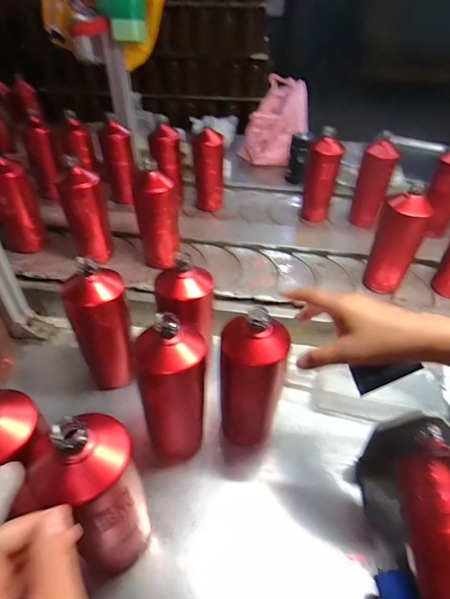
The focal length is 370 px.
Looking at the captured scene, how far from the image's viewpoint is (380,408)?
0.544 metres

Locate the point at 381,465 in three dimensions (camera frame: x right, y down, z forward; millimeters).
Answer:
(188, 200, 445)

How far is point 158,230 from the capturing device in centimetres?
72.7

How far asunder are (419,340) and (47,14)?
1.215 m

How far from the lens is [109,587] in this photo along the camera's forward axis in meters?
0.409

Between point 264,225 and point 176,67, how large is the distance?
1.323 metres

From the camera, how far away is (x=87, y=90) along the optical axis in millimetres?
1897

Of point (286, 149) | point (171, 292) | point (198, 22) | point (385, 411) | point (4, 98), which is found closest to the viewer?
point (171, 292)

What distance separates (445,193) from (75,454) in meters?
0.908

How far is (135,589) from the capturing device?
1.244 feet

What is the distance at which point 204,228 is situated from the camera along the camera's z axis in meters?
0.903

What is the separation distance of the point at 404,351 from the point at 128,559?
1.114ft

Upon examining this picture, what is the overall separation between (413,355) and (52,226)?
80.8 cm

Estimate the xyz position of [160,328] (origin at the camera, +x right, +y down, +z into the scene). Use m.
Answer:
(-0.068, 0.031, 0.388)

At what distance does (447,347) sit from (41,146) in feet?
3.233

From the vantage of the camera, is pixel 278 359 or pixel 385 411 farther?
pixel 385 411

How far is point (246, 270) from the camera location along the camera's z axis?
77.6 cm

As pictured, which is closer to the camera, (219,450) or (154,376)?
(154,376)

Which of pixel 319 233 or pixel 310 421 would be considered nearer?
pixel 310 421

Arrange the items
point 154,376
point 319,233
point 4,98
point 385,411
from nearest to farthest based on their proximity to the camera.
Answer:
point 154,376, point 385,411, point 319,233, point 4,98

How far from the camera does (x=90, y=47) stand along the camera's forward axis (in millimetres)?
909

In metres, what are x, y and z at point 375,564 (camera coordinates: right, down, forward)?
(0.166, 0.293, 0.408)

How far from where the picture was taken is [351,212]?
0.925 m
